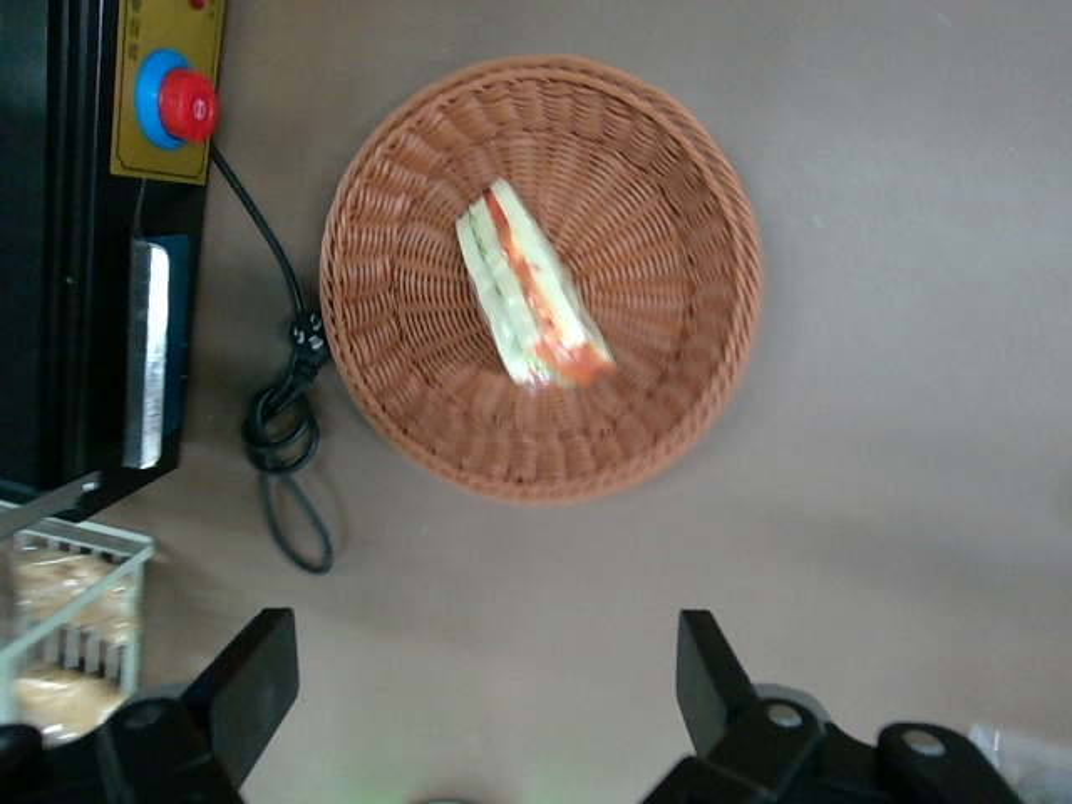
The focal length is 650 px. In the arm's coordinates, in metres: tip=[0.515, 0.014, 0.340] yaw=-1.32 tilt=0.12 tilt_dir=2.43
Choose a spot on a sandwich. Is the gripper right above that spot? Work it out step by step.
Sandwich: pixel (533, 290)
Going straight down, the gripper lands at: (565, 374)
Offset right in the picture ≈ -0.013 m
Offset up in the picture ≈ 0.068 m
Picture right, in the arm's axes = (cos(yaw), sin(yaw)) = (cos(-1.32), sin(-1.32)) = (0.248, -0.969)
Picture up, in the arm's axes = (-sin(yaw), cos(yaw)) = (0.969, 0.248)
Move = offset right × picture right + offset up × picture up = -0.013 × (0.248, -0.969) + 0.068 × (0.969, 0.248) = (0.063, 0.029) m
Goal = tip + move = (0.515, 0.014) + (0.063, 0.029) = (0.578, 0.043) m
Distance to move = √(0.063² + 0.029²) = 0.069 m
Lined up (within 0.02 m)? 0.069 ≥ 0.02, so no
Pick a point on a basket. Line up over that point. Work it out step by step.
Basket: pixel (670, 421)
Going straight down, the gripper lands at: (565, 374)
Offset right in the picture ≈ 0.076 m
Offset up in the picture ≈ -0.026 m
Picture right, in the arm's axes = (cos(yaw), sin(yaw)) = (cos(-1.32), sin(-1.32)) = (0.248, -0.969)
Picture up, in the arm's axes = (-sin(yaw), cos(yaw)) = (0.969, 0.248)
Move = offset right × picture right + offset up × picture up = 0.076 × (0.248, -0.969) + (-0.026) × (0.969, 0.248) = (-0.006, -0.080) m
Goal = tip + move = (0.515, 0.014) + (-0.006, -0.080) = (0.509, -0.066) m
Distance to move = √((-0.006)² + (-0.080)²) = 0.080 m
Already lined up (within 0.02 m)? 0.080 ≥ 0.02, so no
